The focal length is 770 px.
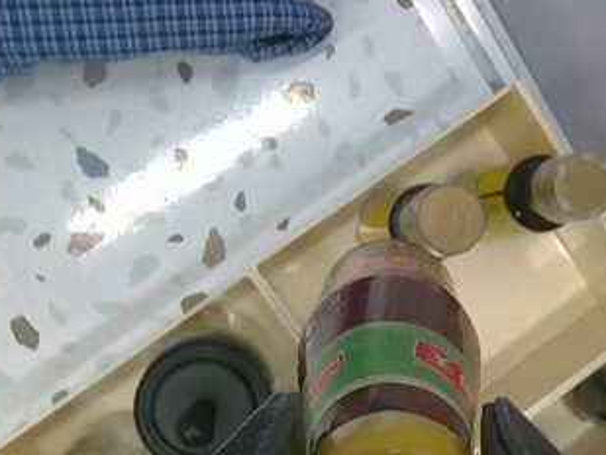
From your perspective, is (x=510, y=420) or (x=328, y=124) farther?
(x=328, y=124)

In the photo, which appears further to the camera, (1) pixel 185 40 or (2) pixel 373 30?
(2) pixel 373 30

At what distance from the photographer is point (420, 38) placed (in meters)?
0.47

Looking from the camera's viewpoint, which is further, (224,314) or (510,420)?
(224,314)

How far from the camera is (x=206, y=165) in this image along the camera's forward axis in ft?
1.51

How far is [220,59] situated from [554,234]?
0.22 meters

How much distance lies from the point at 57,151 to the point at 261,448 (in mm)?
380

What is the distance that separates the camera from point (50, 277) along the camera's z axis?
456 millimetres

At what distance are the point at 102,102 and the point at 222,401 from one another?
0.20 meters

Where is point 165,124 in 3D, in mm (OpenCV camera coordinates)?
(-77, -57, 459)

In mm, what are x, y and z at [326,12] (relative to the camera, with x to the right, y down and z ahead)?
(14, -113, 425)

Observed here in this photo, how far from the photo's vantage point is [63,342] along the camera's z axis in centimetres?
45.5

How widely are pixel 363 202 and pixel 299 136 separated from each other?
0.212 ft

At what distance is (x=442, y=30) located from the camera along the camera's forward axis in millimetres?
477

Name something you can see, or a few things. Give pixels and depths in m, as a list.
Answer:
- cream organizer tray (581,359): 0.410 m

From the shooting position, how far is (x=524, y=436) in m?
0.11

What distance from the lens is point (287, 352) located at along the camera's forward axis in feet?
1.46

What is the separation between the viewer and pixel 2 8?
0.39 meters
